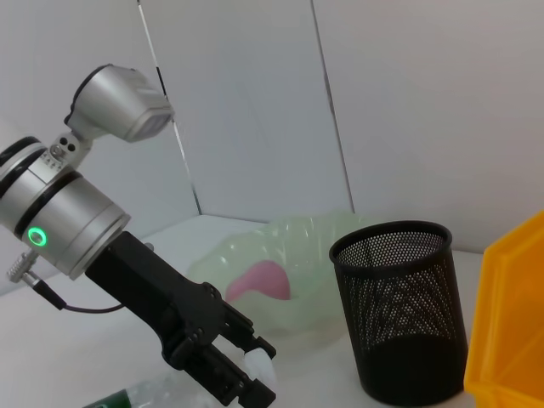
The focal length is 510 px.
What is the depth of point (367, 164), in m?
0.631
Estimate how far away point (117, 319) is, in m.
0.609
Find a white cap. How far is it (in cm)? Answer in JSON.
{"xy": [261, 367], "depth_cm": 34.5}
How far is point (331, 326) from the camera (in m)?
0.469
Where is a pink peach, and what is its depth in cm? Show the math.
Location: (259, 280)
Endpoints: (232, 281), (287, 279)
Span in pixels = sqrt((287 - 232)**2 + (281 - 279)**2) = 55 px
Real span ~ 5.5 cm
Depth = focal length * real span / span in pixels = 510 * 5.5 / 55 = 51.0 cm
